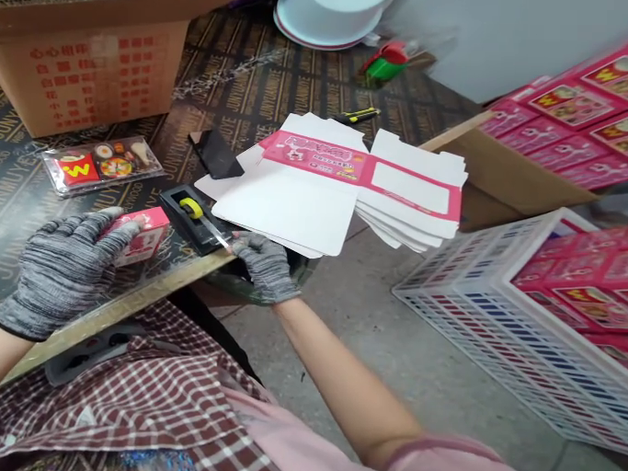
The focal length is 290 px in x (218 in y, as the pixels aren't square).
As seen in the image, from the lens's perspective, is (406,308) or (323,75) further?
(406,308)

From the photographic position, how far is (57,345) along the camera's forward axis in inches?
11.78

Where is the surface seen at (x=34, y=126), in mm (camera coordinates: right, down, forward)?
(-454, -246, 345)

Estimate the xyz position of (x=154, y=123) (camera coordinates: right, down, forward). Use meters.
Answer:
(-0.304, -0.307, 0.518)

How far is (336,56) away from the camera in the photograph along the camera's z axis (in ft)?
3.043

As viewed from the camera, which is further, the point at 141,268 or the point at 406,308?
the point at 406,308

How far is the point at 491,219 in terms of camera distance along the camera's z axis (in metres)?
1.720

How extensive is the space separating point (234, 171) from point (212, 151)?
0.077m

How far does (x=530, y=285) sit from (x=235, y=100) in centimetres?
125.7

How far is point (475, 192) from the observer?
66.13 inches

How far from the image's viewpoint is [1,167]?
1.076ft

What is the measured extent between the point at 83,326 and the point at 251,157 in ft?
1.634

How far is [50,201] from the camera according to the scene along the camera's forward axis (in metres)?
0.358

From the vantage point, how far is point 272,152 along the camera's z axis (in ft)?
2.045

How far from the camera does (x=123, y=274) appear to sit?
394 mm

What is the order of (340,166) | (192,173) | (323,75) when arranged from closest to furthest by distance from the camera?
(192,173)
(340,166)
(323,75)

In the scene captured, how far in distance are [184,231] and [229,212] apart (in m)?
0.106

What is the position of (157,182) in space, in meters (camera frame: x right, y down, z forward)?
(-0.266, -0.125, 0.476)

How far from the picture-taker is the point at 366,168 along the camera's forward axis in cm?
69.3

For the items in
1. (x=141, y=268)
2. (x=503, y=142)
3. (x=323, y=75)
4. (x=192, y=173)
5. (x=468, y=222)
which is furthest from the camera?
(x=468, y=222)

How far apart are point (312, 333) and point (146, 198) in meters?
0.358

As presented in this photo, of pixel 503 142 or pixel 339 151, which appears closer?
pixel 339 151

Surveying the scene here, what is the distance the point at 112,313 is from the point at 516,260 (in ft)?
4.220
